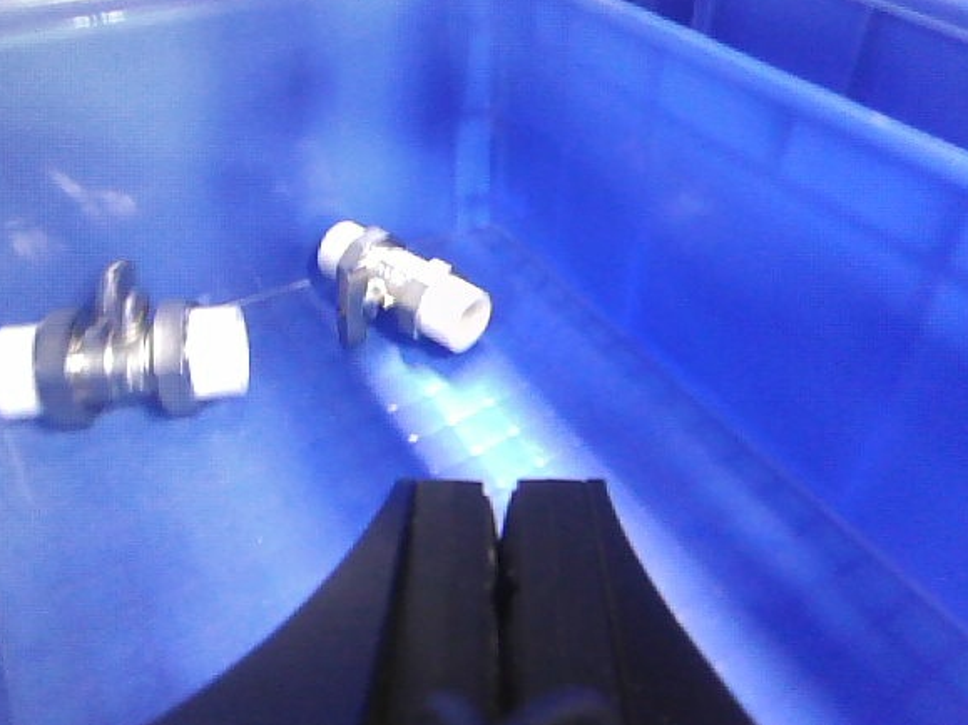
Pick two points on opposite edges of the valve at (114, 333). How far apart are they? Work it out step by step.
Real size ≈ 6.2 cm
Edge pixels: (107, 267), (122, 402)
Apparent size = √((122 − 107)² + (402 − 267)²) = 136 px
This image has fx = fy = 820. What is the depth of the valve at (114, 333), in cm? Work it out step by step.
Distance = focal length × real size / apparent size = 820 × 6.2 / 136 = 37.4 cm
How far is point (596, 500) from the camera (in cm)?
9.9
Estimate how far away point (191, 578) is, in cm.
31.5
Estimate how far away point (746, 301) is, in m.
0.347
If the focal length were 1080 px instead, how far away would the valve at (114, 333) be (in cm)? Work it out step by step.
Distance = focal length × real size / apparent size = 1080 × 6.2 / 136 = 49.2 cm
